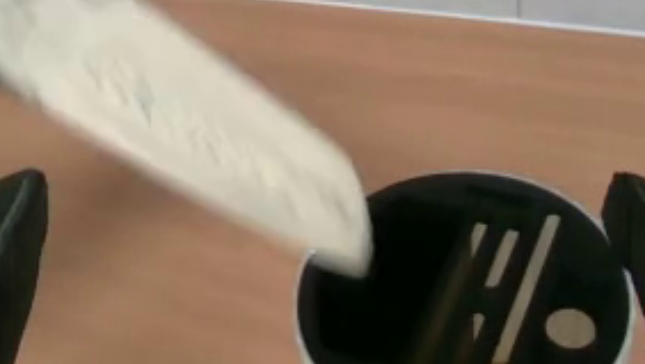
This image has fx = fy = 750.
the surface at (149, 319) or the surface at (481, 24) nearer to camera
Answer:
The surface at (149, 319).
What distance is the surface at (309, 21) from the camera at? [cm]
Answer:
Approx. 90.2 centimeters.
Please report how much more distance separates the camera from the surface at (239, 24) than from the surface at (124, 360). [cm]
Answer:
Approx. 33.5 centimeters.
